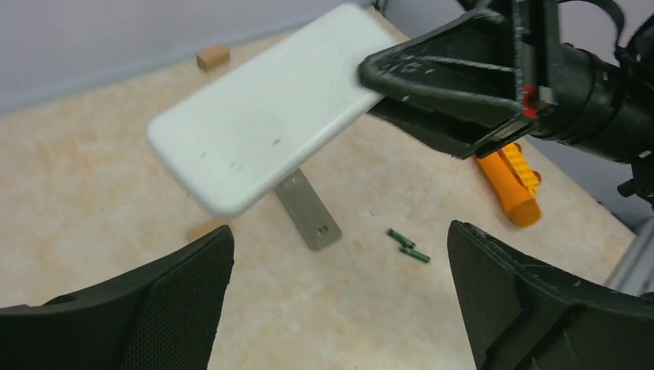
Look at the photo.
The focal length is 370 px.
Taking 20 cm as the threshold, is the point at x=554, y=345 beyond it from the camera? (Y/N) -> N
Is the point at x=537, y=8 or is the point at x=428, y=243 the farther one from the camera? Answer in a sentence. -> The point at x=428, y=243 sits farther back.
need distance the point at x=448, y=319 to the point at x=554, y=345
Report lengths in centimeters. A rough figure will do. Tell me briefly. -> About 43 cm.
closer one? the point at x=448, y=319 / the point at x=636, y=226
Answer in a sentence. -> I'd say the point at x=448, y=319.
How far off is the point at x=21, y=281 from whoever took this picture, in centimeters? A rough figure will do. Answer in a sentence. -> That's 41 cm.
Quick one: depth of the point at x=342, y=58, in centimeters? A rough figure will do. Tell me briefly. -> 18 cm from the camera.
